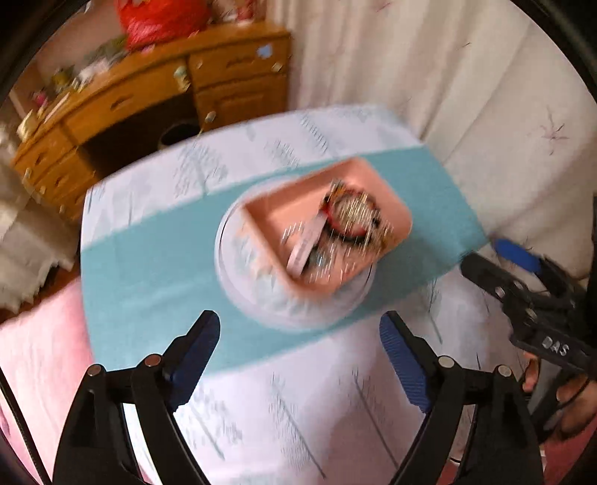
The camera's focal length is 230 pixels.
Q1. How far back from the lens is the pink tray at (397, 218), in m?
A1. 0.277 m

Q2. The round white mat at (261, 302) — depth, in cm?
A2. 25.2 cm

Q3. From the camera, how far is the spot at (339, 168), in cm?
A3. 28.3 cm

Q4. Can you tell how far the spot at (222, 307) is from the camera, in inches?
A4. 9.7 in

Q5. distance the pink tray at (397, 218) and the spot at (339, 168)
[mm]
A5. 101 mm

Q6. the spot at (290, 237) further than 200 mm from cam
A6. yes

